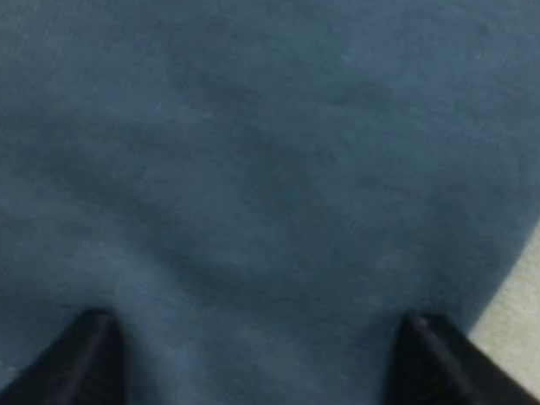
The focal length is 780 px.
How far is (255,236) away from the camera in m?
0.114

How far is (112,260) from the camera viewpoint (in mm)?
116

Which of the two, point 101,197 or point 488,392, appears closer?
point 488,392

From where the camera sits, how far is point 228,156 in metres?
0.112

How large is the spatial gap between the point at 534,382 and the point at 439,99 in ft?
0.157

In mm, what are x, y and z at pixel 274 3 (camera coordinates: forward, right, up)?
(106, 1, 27)

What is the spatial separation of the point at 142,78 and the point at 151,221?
2.1 cm

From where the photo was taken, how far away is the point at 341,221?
11.3 cm

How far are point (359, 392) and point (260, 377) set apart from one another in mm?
16

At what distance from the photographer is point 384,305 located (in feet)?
0.387

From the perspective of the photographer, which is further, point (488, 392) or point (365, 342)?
point (365, 342)

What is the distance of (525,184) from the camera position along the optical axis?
0.112 metres

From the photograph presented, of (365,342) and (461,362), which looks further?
(365,342)

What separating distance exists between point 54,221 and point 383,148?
0.160 feet

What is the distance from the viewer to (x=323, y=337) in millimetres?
120

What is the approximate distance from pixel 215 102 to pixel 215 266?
0.081 ft

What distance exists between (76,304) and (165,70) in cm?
3.8

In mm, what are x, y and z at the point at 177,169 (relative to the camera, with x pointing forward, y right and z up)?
(112, -13, 5)

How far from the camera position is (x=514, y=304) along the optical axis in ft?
0.391

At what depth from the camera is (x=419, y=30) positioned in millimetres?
105

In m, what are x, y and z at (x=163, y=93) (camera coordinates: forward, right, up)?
(0.109, -0.015, 0.015)
